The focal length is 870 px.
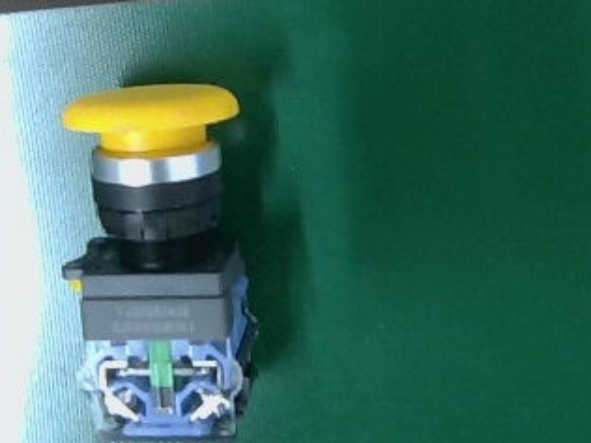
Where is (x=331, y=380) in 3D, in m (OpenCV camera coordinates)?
(0.009, 0.040, 0.222)

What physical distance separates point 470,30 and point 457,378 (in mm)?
86

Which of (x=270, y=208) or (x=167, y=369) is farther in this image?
(x=270, y=208)

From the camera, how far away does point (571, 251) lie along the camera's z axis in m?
0.211

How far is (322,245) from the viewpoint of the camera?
21.6 centimetres

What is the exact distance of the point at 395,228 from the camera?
0.214 metres

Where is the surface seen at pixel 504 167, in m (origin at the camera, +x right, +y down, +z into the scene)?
(0.050, -0.013, 0.209)

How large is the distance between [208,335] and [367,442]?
0.058m

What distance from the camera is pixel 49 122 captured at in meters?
0.216

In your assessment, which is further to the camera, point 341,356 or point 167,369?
point 341,356

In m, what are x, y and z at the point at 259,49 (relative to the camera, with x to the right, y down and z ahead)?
(-0.009, -0.042, 0.208)

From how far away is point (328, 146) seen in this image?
211mm

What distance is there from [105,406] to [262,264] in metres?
0.050

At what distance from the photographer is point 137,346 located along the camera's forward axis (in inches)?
7.61

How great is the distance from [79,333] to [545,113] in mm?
128

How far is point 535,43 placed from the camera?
7.98 inches

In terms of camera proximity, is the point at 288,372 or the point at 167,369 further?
the point at 288,372

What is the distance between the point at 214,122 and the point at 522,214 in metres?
0.078

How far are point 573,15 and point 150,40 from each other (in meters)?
0.101

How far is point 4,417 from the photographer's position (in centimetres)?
23.1

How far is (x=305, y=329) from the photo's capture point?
22.0 centimetres
